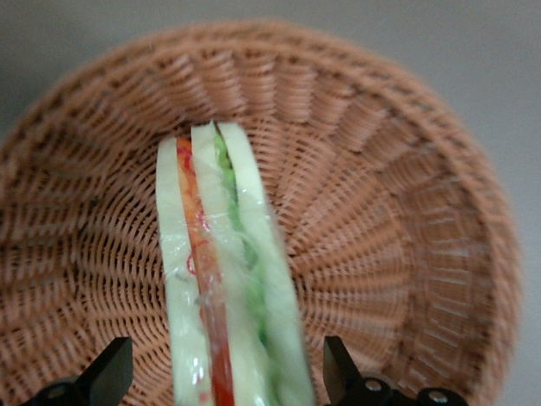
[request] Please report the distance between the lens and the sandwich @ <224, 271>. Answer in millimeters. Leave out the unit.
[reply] 163
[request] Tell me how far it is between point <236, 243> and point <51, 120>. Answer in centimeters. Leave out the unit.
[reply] 11
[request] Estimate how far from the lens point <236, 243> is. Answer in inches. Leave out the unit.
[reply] 7
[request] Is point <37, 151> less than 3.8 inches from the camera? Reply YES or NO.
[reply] NO
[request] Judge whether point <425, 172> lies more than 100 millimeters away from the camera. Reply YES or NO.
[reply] YES
